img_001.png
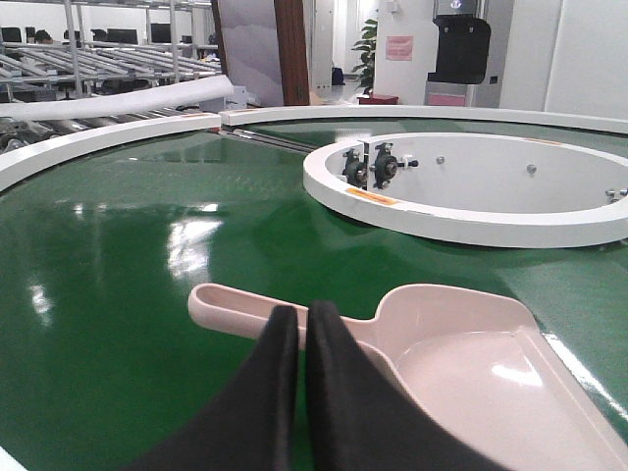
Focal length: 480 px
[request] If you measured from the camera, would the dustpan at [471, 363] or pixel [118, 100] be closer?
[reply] The dustpan at [471, 363]
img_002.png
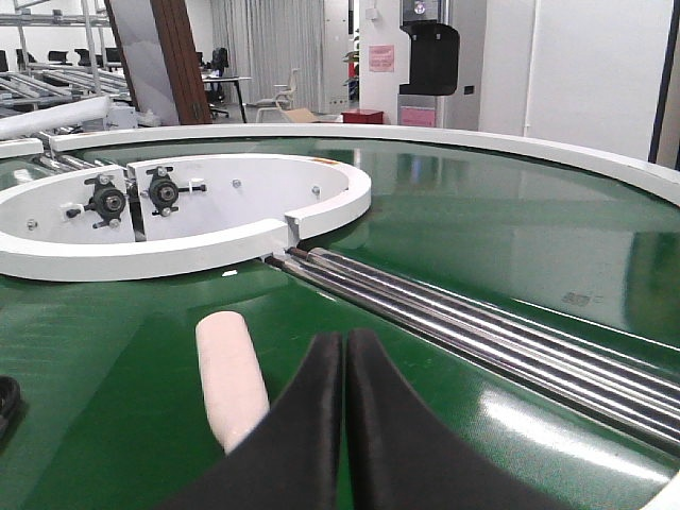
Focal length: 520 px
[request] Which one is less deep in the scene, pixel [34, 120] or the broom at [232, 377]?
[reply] The broom at [232, 377]
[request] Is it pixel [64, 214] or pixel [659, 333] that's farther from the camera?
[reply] Pixel [64, 214]
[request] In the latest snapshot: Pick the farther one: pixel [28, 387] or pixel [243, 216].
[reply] Pixel [243, 216]
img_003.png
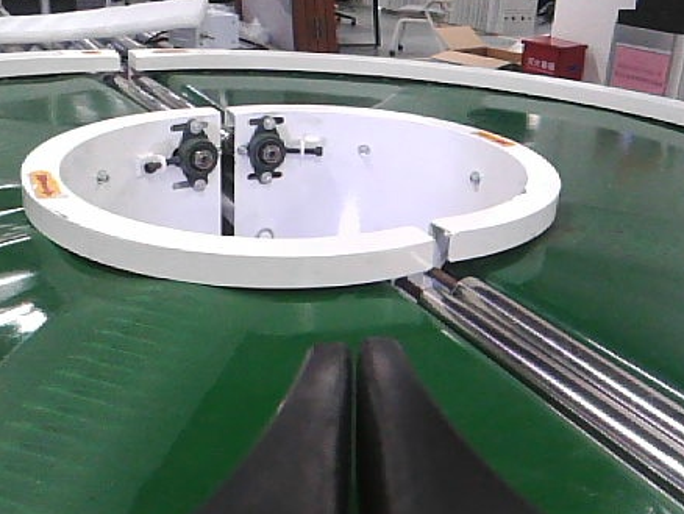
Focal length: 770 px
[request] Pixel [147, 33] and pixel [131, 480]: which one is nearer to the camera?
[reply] Pixel [131, 480]
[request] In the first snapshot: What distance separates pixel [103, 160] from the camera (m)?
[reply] About 1.003 meters
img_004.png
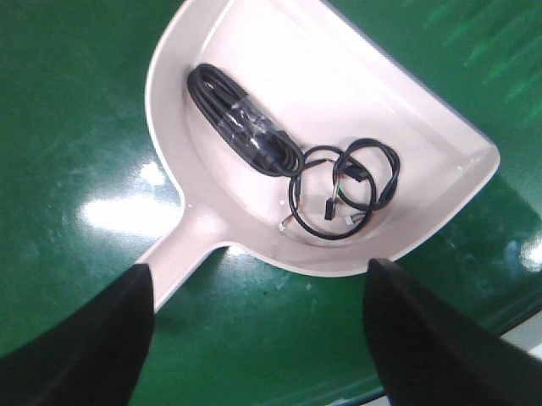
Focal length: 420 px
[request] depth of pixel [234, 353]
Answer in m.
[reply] About 0.315 meters
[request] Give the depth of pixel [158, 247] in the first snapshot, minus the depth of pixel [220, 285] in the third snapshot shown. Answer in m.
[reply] -0.093 meters
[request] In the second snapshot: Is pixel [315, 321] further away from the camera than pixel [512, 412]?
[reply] Yes
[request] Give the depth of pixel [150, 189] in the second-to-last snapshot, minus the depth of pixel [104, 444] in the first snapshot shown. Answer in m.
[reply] 0.775 meters
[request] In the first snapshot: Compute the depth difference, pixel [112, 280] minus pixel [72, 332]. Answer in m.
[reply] About 0.093 meters
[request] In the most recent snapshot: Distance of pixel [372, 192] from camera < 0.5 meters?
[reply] Yes
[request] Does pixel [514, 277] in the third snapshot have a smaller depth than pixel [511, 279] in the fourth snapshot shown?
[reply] No
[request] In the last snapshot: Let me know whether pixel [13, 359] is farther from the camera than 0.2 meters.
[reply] No
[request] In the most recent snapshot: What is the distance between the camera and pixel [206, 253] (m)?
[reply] About 0.258 meters
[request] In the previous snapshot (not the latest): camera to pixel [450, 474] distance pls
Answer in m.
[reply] About 0.083 meters
